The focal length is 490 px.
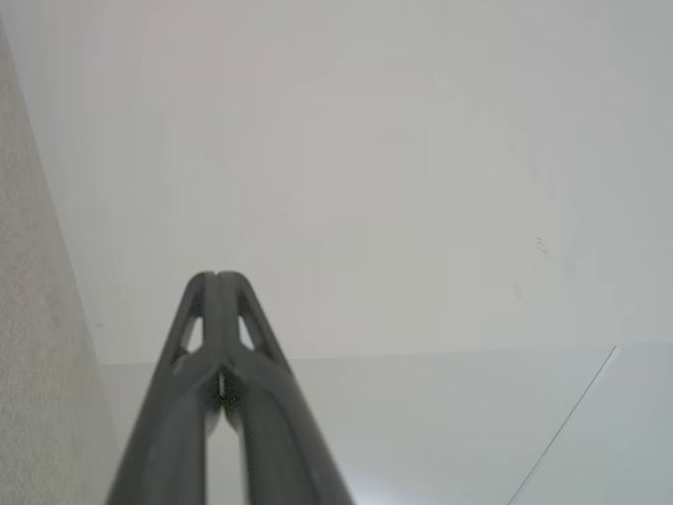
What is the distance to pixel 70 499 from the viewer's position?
1.285ft

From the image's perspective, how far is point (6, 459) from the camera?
272 millimetres

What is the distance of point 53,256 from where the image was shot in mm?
380

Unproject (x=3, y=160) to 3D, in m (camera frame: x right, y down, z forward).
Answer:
(-0.221, -0.060, 0.282)

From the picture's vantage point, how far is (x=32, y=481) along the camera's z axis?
12.26 inches

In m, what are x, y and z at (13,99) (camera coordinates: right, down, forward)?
(-0.232, -0.111, 0.304)

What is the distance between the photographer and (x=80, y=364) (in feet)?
1.492

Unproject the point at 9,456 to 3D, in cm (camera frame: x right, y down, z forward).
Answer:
(-20.3, 13.2, 27.7)

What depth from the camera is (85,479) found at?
45.1 centimetres

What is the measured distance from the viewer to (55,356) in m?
0.373

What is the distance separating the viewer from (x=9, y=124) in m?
0.295

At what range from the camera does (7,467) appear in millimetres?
274
